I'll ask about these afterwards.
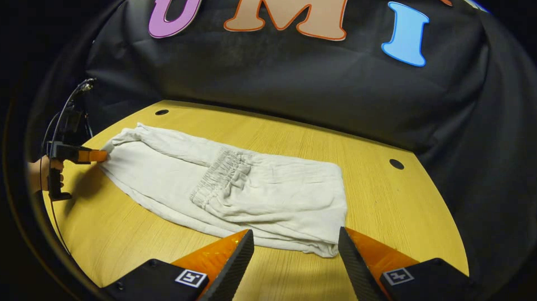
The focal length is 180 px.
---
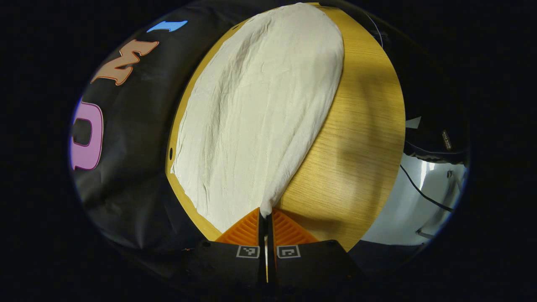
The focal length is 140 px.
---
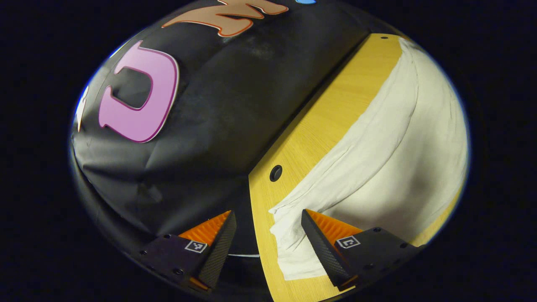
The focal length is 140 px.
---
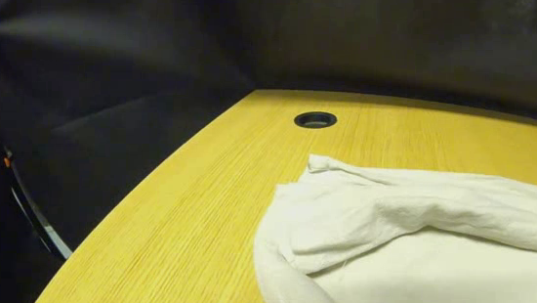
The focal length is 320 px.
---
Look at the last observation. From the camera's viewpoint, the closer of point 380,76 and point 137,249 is point 137,249.
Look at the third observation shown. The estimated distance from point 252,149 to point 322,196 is twenty-nine centimetres.
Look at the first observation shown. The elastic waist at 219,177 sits twenty-eight centimetres from the camera.
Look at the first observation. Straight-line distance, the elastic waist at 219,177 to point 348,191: twenty-six centimetres.
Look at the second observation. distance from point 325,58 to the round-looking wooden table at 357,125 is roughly nine centimetres
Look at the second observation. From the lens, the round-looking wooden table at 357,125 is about nine centimetres away.
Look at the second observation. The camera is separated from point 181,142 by thirty-two centimetres.
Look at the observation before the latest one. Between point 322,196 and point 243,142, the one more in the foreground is point 322,196.
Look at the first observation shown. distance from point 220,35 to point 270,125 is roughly forty centimetres
